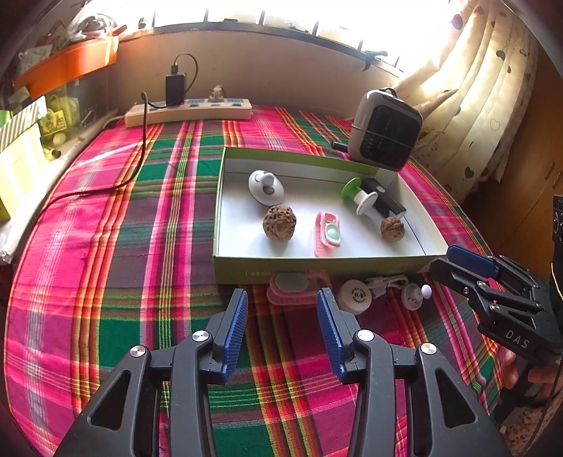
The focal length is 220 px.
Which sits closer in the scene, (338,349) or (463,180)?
(338,349)

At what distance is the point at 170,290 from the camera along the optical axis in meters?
0.141

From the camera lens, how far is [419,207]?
232 millimetres

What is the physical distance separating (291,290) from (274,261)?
0.073ft

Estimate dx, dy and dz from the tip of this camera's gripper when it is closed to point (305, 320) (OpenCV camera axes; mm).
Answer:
(18, 24, 19)

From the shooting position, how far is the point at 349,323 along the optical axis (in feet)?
0.283

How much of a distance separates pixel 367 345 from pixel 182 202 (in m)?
0.199

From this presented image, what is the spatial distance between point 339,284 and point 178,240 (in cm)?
13.8

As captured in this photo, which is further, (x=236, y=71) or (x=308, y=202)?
(x=236, y=71)

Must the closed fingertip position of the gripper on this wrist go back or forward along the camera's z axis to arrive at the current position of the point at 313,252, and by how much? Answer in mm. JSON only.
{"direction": "forward", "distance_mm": 58}

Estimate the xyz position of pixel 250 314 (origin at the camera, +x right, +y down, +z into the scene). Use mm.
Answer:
(-22, 53, 144)

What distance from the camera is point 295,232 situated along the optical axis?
200mm

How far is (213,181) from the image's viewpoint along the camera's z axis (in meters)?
0.225

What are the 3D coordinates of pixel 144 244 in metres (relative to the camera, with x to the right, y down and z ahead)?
(-0.117, 0.005, 0.159)

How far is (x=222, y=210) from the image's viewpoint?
0.198 meters

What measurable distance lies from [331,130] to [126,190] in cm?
40.8

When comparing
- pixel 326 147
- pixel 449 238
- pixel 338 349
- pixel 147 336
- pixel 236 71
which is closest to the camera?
pixel 338 349

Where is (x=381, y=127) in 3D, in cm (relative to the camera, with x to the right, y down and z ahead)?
(15.5, -17.2, 27.6)

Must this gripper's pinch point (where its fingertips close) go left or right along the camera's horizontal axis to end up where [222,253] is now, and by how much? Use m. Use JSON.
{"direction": "left", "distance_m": 0.046}

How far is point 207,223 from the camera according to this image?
18.7cm

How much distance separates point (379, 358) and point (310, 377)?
79mm

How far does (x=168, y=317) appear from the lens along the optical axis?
0.128 meters

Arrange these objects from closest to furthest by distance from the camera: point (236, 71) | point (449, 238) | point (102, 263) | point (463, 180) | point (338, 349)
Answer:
point (338, 349), point (102, 263), point (449, 238), point (236, 71), point (463, 180)

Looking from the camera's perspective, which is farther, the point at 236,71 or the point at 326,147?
the point at 236,71

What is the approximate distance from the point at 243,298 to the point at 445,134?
2.806 feet

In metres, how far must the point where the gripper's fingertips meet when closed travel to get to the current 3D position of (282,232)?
0.057

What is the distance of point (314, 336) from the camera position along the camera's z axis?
0.466ft
